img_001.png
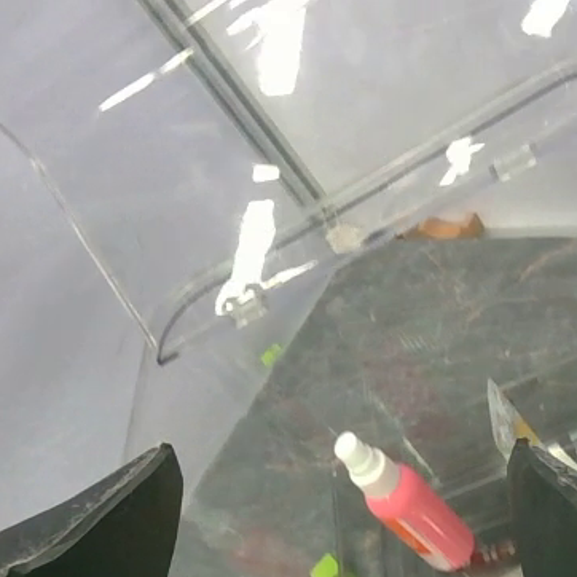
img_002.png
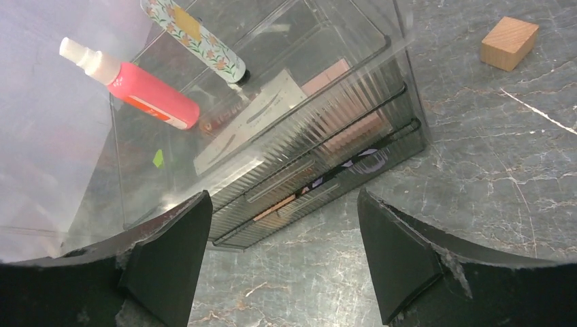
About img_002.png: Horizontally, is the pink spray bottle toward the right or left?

left

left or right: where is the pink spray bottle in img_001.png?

right

